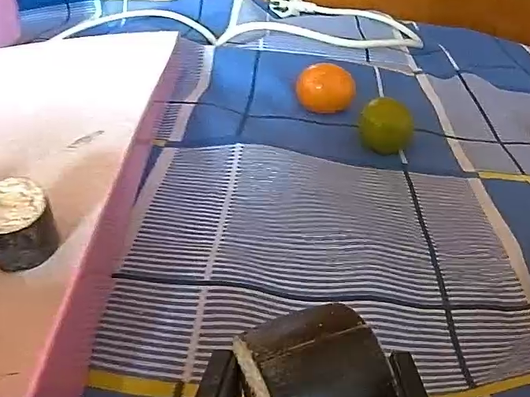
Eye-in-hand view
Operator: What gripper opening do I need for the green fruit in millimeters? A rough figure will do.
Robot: 32
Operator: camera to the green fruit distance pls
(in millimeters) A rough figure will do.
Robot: 265
